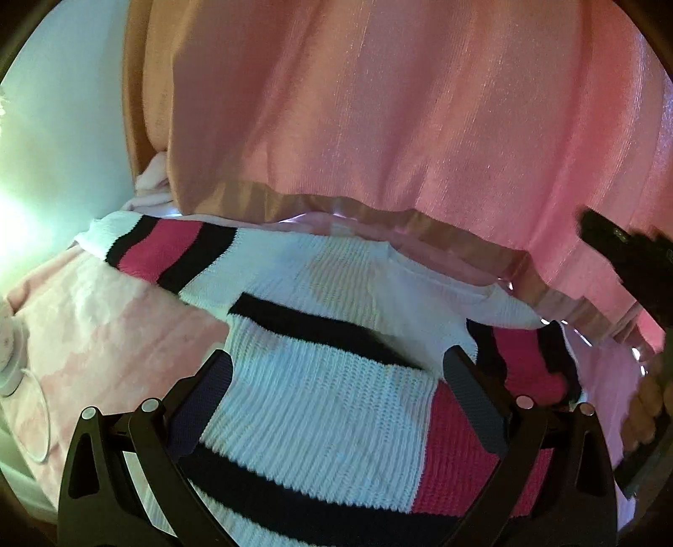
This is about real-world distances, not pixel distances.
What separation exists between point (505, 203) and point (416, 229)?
162mm

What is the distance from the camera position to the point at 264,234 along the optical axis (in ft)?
1.223

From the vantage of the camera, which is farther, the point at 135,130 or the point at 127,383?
the point at 135,130

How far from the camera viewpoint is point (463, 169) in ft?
1.059

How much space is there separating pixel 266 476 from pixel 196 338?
5.87 inches

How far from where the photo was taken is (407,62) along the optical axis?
0.231 m

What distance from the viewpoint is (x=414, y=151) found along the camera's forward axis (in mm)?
322

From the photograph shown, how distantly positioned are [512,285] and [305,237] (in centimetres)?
40.1

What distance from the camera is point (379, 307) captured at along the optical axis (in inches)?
12.43

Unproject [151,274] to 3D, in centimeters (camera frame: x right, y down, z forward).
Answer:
(-23.7, 0.1, 27.1)

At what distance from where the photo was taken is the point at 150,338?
0.213 m

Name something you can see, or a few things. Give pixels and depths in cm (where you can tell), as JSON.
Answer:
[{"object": "striped knit sweater", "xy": [320, 379], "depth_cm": 22.9}, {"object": "pink curtain", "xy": [400, 105], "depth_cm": 27.6}, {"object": "pink blanket", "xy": [105, 320]}]

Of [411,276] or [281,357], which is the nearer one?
[281,357]

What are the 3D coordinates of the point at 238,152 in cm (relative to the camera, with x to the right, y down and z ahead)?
(-14.4, -17.9, 33.4)

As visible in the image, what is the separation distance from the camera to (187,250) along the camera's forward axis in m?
0.316

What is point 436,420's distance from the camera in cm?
21.5

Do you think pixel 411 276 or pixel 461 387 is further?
pixel 411 276

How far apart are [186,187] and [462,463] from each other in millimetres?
498
